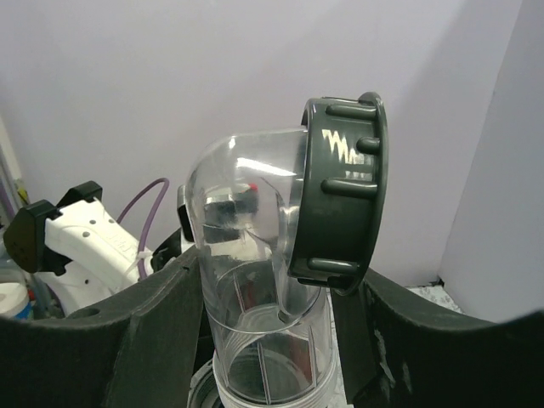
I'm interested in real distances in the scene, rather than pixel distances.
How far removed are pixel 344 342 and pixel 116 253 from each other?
1.101 ft

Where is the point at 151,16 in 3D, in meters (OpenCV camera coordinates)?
(-0.217, -0.343, 0.594)

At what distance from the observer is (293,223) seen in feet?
0.31

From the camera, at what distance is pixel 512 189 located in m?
0.71

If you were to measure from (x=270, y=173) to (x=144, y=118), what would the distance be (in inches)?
25.59

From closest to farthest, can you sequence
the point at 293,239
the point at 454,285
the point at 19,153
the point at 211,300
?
the point at 293,239 → the point at 211,300 → the point at 19,153 → the point at 454,285

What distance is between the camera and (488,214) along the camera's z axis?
78.3 centimetres

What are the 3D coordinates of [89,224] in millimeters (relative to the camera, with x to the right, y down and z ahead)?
(-217, 20, 393)

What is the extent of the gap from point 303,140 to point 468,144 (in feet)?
2.78

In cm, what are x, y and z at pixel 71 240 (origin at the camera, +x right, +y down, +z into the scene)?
(-23.3, 3.9, 38.5)

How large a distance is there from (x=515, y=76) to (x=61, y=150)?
3.126 feet

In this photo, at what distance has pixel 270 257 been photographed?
0.11 metres

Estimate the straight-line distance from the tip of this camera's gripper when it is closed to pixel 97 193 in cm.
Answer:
36.5

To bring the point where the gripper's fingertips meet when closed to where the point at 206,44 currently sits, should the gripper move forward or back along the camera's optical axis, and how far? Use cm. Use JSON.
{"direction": "forward", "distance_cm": 47.7}

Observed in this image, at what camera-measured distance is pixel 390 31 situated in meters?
0.66

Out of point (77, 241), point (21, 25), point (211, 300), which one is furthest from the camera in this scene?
point (21, 25)

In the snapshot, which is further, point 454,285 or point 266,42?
point 454,285

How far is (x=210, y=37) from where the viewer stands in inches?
24.50

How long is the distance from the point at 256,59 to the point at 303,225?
636 millimetres

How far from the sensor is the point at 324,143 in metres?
0.09

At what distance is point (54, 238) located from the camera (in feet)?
1.29

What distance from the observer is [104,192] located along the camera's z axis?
2.396ft

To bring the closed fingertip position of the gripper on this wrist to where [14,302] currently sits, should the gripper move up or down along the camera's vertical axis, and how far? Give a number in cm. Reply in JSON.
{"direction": "down", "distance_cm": 17.8}

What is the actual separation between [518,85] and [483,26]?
14.1 cm

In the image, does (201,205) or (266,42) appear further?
(266,42)

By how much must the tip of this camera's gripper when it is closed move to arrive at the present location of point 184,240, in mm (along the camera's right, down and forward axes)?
(-77, 10, 149)
